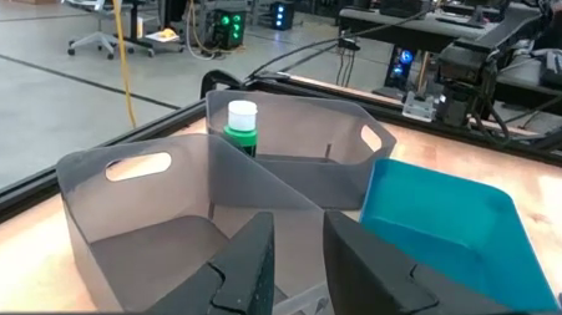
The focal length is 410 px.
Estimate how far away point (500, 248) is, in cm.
36.3
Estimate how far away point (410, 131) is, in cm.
69.5
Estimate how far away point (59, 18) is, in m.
5.25
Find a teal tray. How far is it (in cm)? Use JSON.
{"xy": [445, 217], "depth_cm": 40.5}
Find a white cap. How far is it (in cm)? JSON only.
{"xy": [243, 110], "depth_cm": 38.0}
